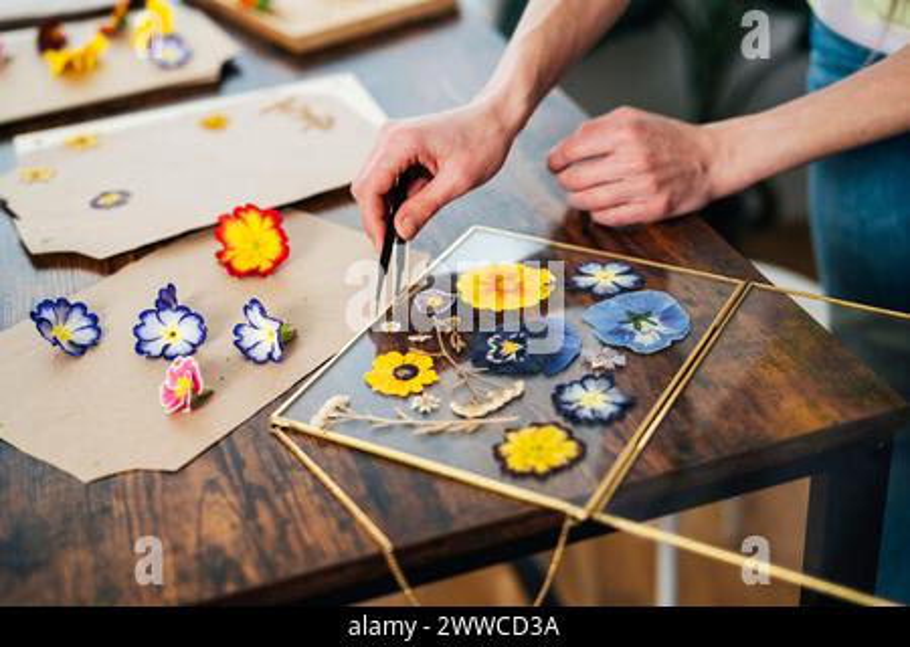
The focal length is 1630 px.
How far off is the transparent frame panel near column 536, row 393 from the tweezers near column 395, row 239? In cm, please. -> 19.1 centimeters
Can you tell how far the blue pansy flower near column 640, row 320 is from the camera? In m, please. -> 0.982 meters from the camera.
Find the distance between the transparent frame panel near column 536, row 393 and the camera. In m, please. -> It's roughly 0.936 meters from the lens.
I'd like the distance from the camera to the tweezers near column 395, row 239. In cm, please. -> 107.7 centimeters from the camera.
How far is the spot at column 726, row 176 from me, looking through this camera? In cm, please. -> Roughly 109.9 centimeters from the viewpoint.
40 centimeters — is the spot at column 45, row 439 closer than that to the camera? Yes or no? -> no
